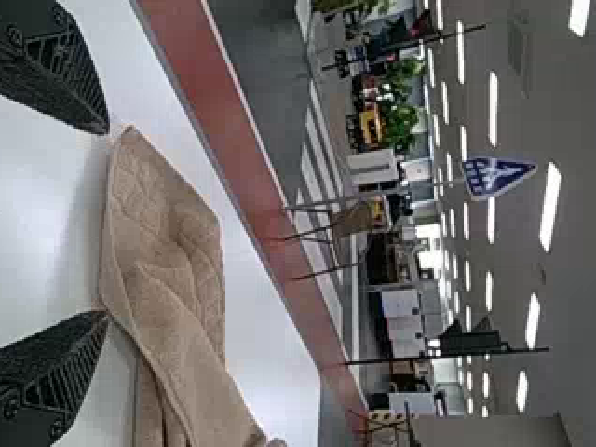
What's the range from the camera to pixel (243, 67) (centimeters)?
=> Approximately 325.4 centimeters
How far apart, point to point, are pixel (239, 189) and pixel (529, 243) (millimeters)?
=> Approximately 4730 millimeters
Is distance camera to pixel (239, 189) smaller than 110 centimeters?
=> No
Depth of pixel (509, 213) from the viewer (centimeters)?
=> Approximately 653.0 centimeters
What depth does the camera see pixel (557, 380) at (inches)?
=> Approximately 221.6 inches
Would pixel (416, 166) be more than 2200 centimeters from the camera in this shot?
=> No
